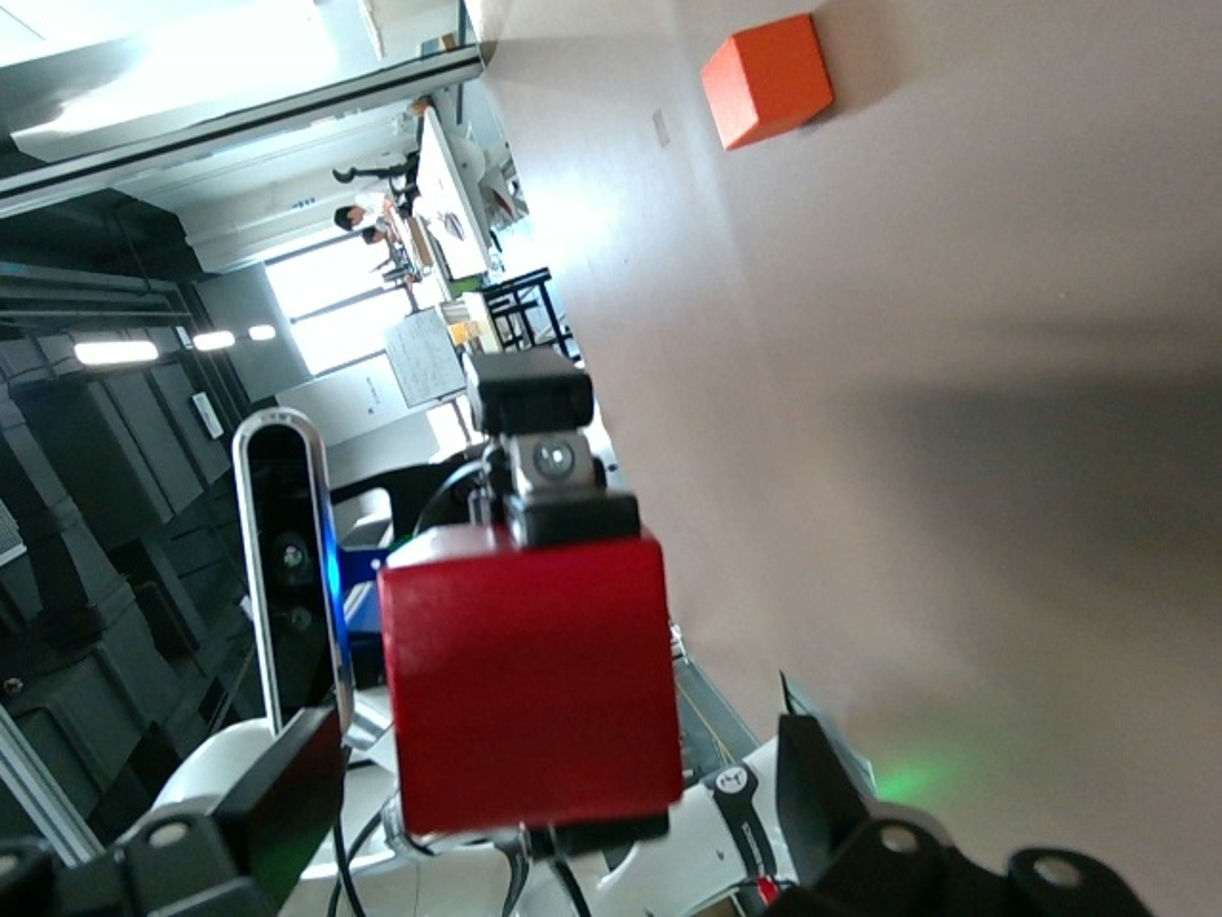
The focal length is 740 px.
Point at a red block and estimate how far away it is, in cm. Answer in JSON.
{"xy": [527, 658], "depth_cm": 13.8}
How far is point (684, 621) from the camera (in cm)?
133.3
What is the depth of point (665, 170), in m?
0.641
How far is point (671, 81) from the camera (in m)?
0.564
